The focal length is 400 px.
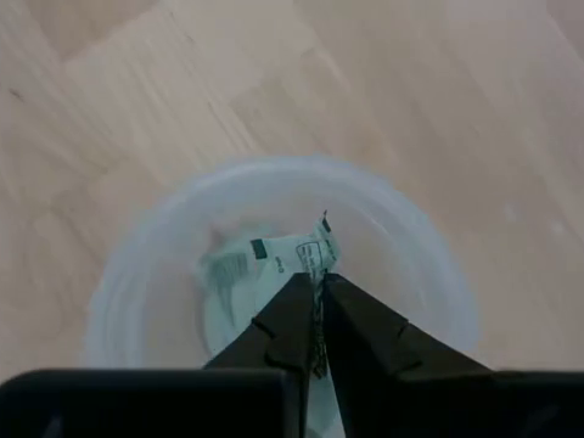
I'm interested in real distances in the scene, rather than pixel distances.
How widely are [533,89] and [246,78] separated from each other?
12.9 centimetres

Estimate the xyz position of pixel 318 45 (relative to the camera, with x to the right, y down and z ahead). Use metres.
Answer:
(0.011, -0.075, 0.171)

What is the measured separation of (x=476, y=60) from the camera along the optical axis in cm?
17.8

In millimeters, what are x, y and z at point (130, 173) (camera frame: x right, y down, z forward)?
(-67, -19, 159)

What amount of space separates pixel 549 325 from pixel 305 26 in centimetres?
16.8

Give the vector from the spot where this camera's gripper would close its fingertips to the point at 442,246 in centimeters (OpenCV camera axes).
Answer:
(5.8, -0.7, 6.2)

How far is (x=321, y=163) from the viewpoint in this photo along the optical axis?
16.7 centimetres

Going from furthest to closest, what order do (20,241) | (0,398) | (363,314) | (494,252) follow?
(494,252) > (20,241) > (363,314) > (0,398)

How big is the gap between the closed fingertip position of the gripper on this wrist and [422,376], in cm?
5.5

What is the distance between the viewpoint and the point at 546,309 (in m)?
0.175

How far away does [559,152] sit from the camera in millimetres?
180

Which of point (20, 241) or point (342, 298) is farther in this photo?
point (20, 241)

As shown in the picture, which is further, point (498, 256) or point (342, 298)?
point (498, 256)

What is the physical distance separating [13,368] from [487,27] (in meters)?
0.248

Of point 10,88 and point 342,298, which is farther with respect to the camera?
point 10,88

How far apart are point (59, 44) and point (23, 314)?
0.112m

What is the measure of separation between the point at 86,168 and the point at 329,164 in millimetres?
100

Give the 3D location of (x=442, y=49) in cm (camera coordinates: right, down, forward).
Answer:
(6.6, -7.5, 17.7)

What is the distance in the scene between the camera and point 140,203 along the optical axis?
6.25 inches

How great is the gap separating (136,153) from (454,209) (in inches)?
5.40

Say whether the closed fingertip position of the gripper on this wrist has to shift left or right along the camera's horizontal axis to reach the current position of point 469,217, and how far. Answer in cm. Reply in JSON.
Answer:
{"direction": "right", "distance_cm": 7.1}

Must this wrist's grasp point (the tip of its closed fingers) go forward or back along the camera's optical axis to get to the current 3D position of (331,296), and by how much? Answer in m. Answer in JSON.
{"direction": "back", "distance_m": 0.018}

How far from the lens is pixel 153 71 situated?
162 mm

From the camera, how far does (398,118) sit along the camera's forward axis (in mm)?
173

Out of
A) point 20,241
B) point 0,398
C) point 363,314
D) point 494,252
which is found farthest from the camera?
point 494,252

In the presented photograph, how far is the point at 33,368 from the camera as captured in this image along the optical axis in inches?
5.92

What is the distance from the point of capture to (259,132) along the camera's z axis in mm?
166
